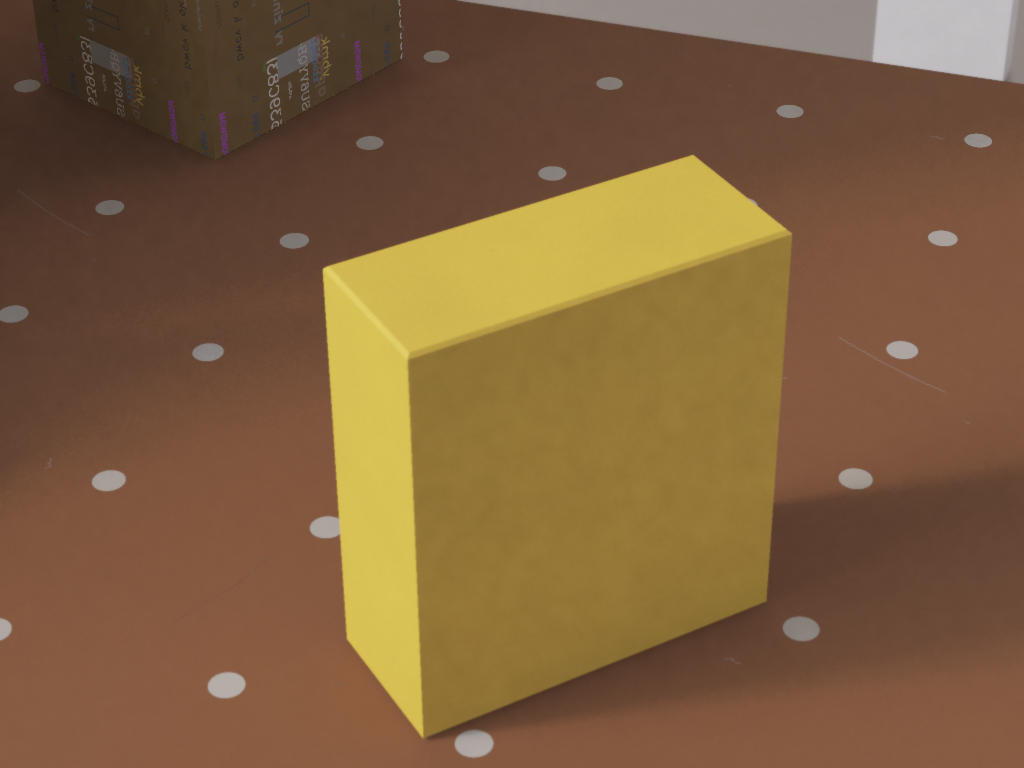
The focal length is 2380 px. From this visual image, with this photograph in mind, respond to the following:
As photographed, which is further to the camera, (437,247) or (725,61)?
(725,61)

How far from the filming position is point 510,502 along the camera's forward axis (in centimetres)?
44.7

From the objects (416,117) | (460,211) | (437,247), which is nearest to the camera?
(437,247)

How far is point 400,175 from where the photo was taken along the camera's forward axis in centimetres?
64.6

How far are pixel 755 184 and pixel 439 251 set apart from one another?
215mm

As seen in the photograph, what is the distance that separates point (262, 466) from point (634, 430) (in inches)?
4.70

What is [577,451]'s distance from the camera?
1.473 feet

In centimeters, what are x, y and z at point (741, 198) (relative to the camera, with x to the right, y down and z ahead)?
(4.4, -3.6, 45.7)

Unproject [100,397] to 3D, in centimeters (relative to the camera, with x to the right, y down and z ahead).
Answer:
(-9.8, 0.3, 56.4)

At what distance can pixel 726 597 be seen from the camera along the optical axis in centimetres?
49.4

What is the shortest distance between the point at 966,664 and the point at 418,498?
0.127 meters

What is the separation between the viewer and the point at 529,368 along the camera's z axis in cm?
43.2

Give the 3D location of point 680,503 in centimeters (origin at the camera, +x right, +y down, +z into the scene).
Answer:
(3.3, 2.4, 47.1)

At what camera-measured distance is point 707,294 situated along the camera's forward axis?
445mm

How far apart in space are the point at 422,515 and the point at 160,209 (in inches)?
8.74

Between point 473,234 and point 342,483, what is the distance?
0.188 ft

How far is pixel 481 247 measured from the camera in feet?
1.455

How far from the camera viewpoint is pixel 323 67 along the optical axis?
2.208 feet

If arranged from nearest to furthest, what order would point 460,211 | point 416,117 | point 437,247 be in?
point 437,247
point 460,211
point 416,117

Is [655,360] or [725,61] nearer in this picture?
[655,360]

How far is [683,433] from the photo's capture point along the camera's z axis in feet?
1.513

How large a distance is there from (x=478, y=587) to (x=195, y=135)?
0.239m

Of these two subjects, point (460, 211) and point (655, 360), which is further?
point (460, 211)
